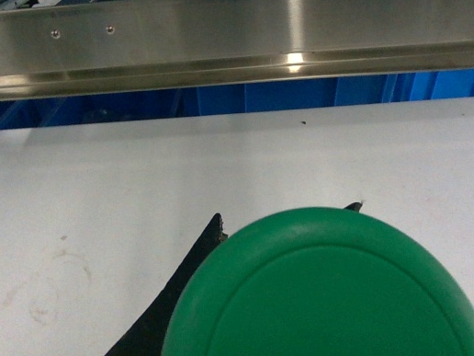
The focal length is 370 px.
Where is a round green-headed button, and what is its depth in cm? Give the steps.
Location: (323, 292)
Edge pixels: (189, 281), (456, 281)
Size in pixels = 456 - 189 = 267 px
True size ≈ 5.6 cm
Depth = focal length · true size / size in pixels = 370 · 5.6 / 267 = 7.8 cm
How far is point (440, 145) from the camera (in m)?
0.430
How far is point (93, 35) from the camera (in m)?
0.367
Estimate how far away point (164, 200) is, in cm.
40.5
